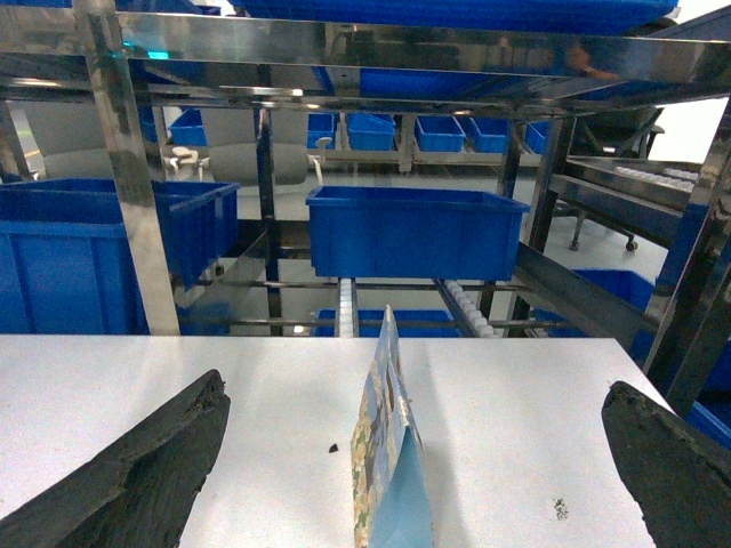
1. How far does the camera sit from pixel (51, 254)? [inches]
23.0in
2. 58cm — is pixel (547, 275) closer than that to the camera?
no
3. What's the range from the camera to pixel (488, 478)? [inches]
15.9in
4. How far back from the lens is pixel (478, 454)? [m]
0.425m
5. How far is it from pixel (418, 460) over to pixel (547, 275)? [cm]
81.1cm
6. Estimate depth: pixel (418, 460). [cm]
28.4cm
